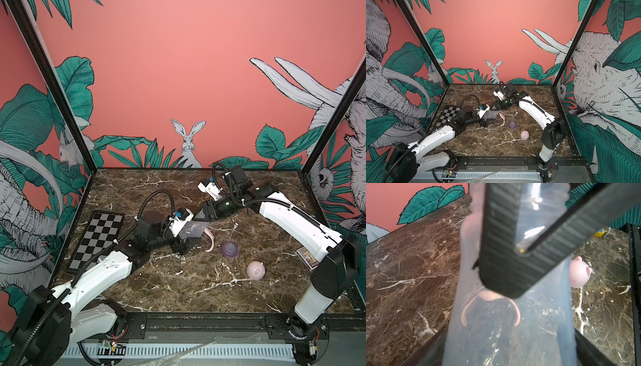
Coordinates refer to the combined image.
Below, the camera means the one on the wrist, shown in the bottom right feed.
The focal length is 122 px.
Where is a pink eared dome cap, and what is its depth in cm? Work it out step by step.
Pixel: (579, 273)
Edges: (580, 287), (581, 257)
Size in the image = √((581 − 580)² + (287 − 257)²) = 30 px
Physical size ≈ 7.4 cm
Depth = focal length × physical size ÷ size in the image = 122 × 7.4 ÷ 30 = 30.1 cm
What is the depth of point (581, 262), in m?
0.31
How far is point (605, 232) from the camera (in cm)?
48.6
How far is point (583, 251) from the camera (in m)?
0.41
